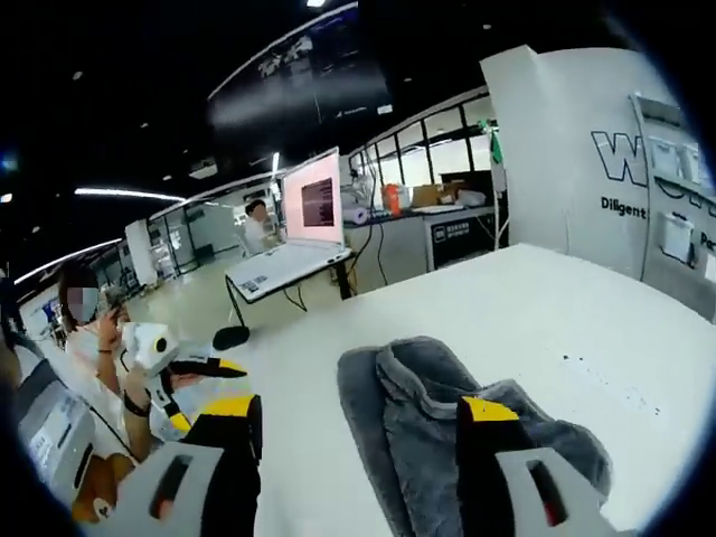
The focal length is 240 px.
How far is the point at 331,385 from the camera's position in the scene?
29.4 centimetres

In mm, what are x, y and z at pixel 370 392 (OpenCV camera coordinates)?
(13, 131, 271)

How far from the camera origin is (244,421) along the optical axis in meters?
0.076

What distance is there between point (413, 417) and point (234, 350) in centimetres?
35.3

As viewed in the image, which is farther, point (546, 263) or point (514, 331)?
point (546, 263)

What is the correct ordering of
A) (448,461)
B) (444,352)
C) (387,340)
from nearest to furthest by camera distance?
(448,461)
(444,352)
(387,340)

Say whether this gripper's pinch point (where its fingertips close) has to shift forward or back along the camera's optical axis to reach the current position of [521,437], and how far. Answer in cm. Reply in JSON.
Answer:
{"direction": "back", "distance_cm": 6.9}

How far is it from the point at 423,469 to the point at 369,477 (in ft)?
0.163

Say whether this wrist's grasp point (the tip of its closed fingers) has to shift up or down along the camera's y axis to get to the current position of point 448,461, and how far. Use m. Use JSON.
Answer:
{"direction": "down", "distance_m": 0.108}

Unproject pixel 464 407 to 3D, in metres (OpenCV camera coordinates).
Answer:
(0.050, 0.058, 0.094)

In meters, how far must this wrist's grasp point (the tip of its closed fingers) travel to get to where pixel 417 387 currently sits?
0.152

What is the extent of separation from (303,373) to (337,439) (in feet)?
0.433

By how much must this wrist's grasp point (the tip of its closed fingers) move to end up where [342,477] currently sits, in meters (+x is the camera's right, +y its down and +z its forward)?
(-0.027, 0.123, 0.040)

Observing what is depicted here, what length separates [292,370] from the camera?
0.333 meters

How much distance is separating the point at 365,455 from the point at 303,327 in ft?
1.003

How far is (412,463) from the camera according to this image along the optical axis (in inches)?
6.76

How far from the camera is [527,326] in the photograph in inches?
12.54

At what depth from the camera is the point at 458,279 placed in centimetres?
54.4

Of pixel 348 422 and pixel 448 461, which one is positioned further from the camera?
pixel 348 422

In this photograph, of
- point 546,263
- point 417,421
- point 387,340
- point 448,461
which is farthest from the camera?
point 546,263

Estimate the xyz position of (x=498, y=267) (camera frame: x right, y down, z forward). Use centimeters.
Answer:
(37.9, -5.1, 56.7)

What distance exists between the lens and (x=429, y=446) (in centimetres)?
18.6

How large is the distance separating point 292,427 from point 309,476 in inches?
2.76

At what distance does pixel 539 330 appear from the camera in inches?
11.74

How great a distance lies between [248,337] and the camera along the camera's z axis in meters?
0.449

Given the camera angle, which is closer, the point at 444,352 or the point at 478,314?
the point at 444,352

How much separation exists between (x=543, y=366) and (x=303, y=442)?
313 mm
